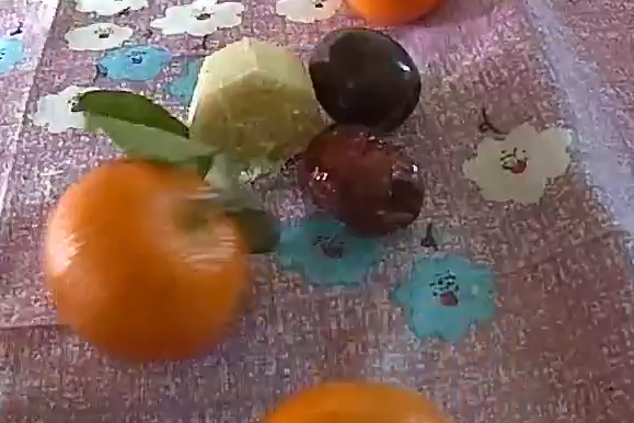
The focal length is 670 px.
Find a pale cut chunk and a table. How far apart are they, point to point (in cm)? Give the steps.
Pale cut chunk: pixel (255, 103), depth ≈ 14.2 cm
Table: pixel (614, 216), depth ≈ 13.8 cm
Offset in the image plane ≈ 8.4 cm
Depth offset = 14.2 - 13.8 = 0.4 cm
Total distance = sqrt(offset in the image plane^2 + depth offset^2) = sqrt(8.4^2 + 0.4^2) = 8.4 cm
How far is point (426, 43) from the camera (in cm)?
18.5
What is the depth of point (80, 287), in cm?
11.4
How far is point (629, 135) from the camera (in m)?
0.159
